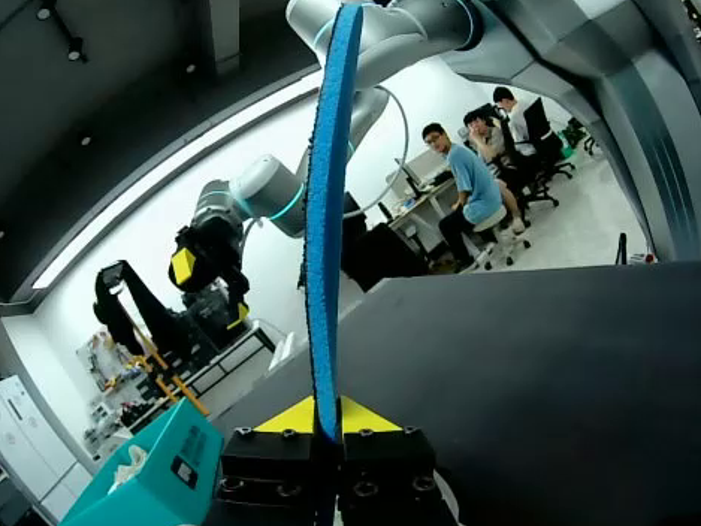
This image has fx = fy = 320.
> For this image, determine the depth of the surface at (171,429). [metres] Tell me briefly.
The depth of the surface at (171,429) is 0.46 metres.
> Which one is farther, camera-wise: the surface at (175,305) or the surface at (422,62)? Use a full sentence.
For the surface at (175,305) versus the surface at (422,62), the deeper object is the surface at (422,62).
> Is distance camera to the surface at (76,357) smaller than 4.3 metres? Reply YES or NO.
YES
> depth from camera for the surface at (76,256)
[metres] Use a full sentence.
The surface at (76,256) has a depth from the camera of 2.49 metres.
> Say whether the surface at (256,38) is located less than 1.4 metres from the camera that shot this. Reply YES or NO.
NO
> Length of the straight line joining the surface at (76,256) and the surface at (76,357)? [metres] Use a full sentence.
The surface at (76,256) and the surface at (76,357) sit about 1.14 metres from each other.
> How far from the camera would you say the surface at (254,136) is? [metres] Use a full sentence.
From the lens, the surface at (254,136) is about 3.23 metres away.
